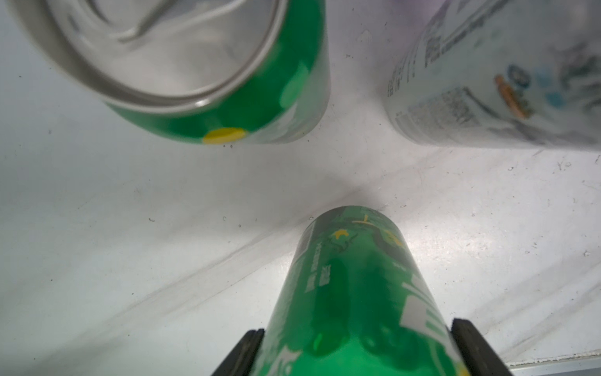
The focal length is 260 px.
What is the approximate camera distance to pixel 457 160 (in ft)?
0.512

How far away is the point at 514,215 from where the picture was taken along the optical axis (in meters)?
0.159

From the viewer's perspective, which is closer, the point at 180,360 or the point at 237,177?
the point at 237,177

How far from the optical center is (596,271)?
0.159m

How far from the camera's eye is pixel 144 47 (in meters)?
0.057

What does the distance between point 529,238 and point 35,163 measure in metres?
0.316

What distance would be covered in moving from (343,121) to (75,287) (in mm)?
199

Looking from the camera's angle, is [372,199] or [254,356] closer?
[254,356]

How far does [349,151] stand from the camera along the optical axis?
162 mm

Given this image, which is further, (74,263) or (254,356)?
(74,263)

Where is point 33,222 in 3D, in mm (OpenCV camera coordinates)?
(-159, 20, 189)

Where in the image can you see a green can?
[360,279]

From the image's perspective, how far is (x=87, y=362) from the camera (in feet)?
0.674

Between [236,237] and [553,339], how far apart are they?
24.7cm

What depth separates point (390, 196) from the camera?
0.540 ft

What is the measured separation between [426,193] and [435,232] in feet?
0.087

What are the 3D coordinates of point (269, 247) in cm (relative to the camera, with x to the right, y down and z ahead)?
(-1.8, 3.7, 17.9)

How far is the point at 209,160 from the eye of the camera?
0.565 feet
